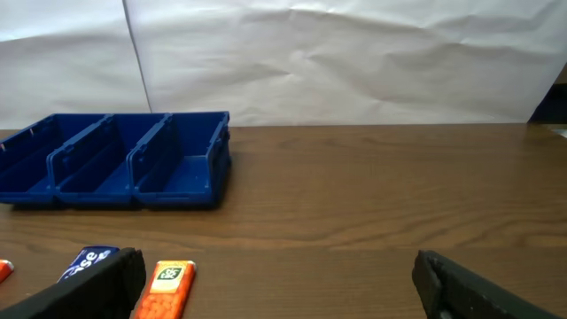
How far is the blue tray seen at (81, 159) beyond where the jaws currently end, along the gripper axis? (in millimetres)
271 millimetres
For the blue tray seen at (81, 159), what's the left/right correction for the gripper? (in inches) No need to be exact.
left 11 inches
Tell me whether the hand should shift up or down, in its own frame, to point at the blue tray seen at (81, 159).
down
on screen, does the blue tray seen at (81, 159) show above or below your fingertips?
above
